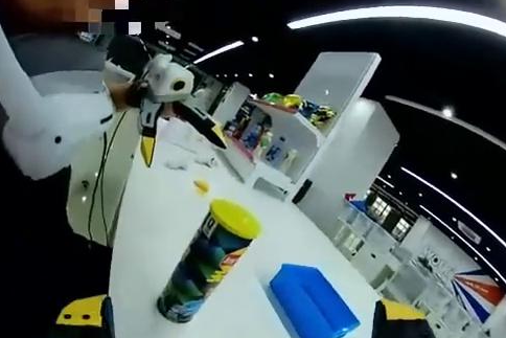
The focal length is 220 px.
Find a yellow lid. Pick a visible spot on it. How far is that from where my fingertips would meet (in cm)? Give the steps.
Where the fingertips would meet: pixel (261, 286), depth ≈ 12.8 cm
Yellow lid: pixel (235, 219), depth ≈ 26.6 cm
Forward = object depth − fingertip depth = 26.6 − 12.8 = 13.8 cm
Right of the fingertips ≈ -2.1 cm
Down from the fingertips ≈ -2.8 cm
Distance = √(forward² + right² + down²) = √(13.8² + (-2.1)² + (-2.8)²) = 14.2 cm
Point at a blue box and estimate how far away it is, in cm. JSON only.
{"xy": [321, 318], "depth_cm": 40.4}
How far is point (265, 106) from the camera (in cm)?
159.4
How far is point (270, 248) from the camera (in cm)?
76.6
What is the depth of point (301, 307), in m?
0.452
